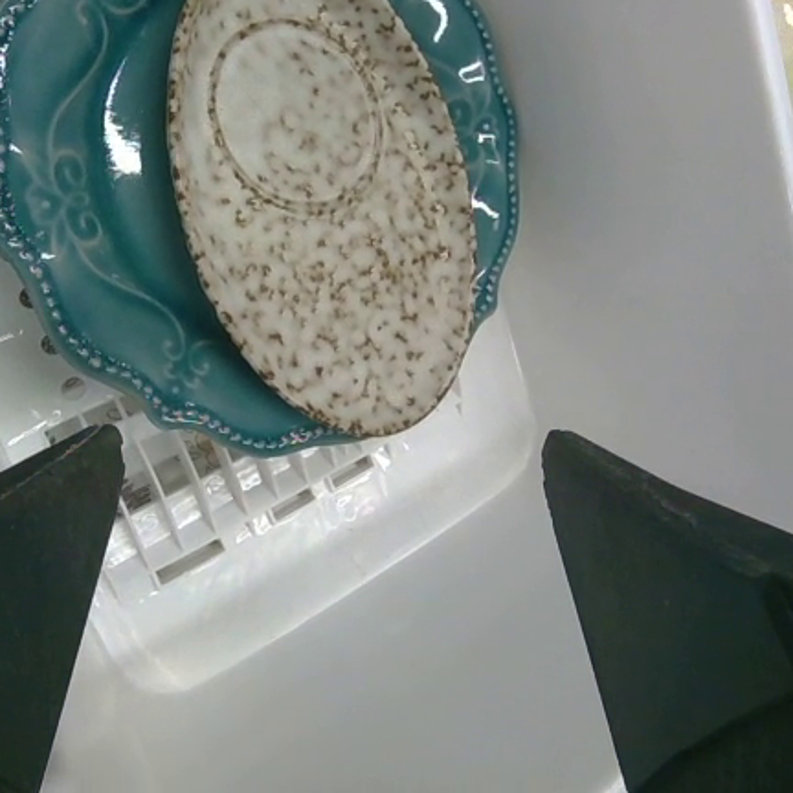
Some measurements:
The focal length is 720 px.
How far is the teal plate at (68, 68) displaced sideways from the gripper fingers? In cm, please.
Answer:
Approximately 7.9 centimetres to the left.
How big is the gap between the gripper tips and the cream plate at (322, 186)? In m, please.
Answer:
The gap is 0.120 metres.
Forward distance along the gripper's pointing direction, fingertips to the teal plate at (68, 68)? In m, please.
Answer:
It's 0.119 metres.
